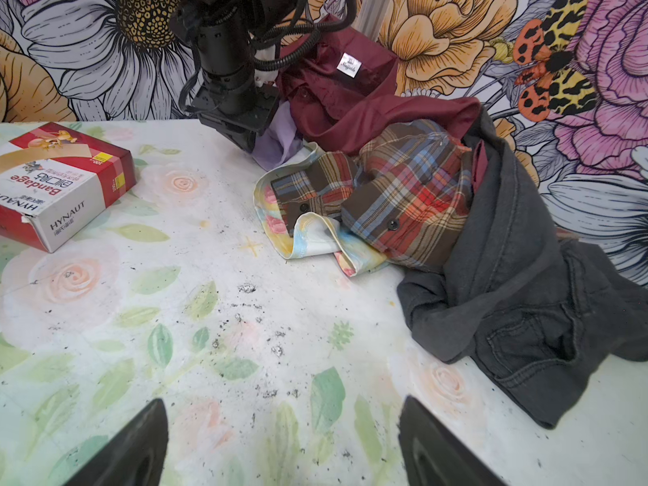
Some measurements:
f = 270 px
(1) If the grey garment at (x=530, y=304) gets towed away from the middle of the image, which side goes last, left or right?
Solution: left
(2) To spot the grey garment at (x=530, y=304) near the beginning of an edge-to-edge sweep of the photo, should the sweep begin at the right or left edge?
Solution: right
